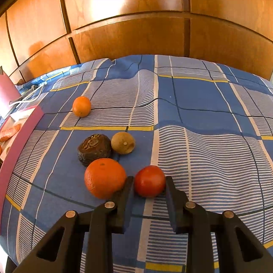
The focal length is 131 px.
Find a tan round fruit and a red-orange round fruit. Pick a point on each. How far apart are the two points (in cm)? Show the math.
Tan round fruit: at (122, 143), depth ≈ 13.5 cm
Red-orange round fruit: at (149, 181), depth ≈ 10.5 cm
Gap across the image ≈ 4.2 cm
Depth gap = 13.5 - 10.5 = 3.0 cm
Total distance = √(gap across the image² + depth gap²) = √(4.2² + 3.0²) = 5.2 cm
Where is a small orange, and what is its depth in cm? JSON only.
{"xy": [81, 106], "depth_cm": 18.3}
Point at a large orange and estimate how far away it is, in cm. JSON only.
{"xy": [105, 177], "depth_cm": 9.9}
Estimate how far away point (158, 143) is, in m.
0.15
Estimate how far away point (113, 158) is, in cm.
14.3
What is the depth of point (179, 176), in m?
0.12
